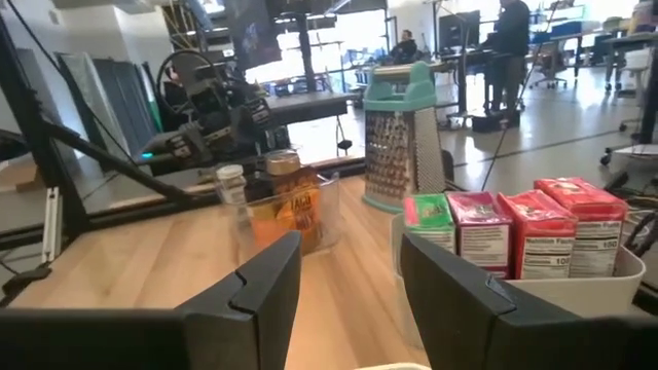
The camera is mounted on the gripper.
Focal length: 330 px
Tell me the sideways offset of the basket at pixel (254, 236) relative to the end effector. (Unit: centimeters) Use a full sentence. Taken left-right from the claw, the basket at pixel (254, 236) is located 12 centimeters left.
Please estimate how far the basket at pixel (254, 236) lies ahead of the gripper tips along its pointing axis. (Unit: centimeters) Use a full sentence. Looking down the gripper's axis, the fingertips are behind the basket at pixel (254, 236) by 33 centimeters.
